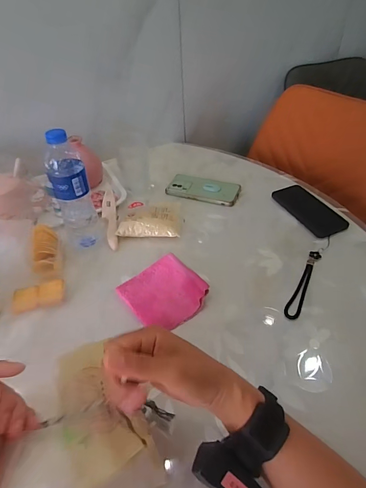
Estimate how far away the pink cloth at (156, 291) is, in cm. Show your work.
Edges: (137, 319), (201, 277)
Physical size parallel to the image plane ≈ 12.2 cm
Size in pixels = sqrt((201 - 137)^2 + (319 - 277)^2) = 77 px
Focal length ≈ 330 px
Distance = focal length * physical size / size in pixels = 330 * 12.2 / 77 = 52.3 cm
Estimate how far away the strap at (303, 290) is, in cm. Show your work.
Edges: (319, 251), (287, 319)
Physical size parallel to the image plane ≈ 12.3 cm
Size in pixels = sqrt((319 - 287)^2 + (319 - 251)^2) = 75 px
Distance = focal length * physical size / size in pixels = 330 * 12.3 / 75 = 54.1 cm
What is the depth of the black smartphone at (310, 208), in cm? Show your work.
Edges: (281, 188), (336, 234)
Physical size parallel to the image plane ≈ 14.8 cm
Size in pixels = sqrt((336 - 281)^2 + (234 - 188)^2) = 72 px
Distance = focal length * physical size / size in pixels = 330 * 14.8 / 72 = 67.8 cm
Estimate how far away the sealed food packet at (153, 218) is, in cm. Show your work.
Edges: (118, 221), (181, 221)
Physical size parallel to the image plane ≈ 12.8 cm
Size in pixels = 181 - 118 = 63 px
Distance = focal length * physical size / size in pixels = 330 * 12.8 / 63 = 67.0 cm
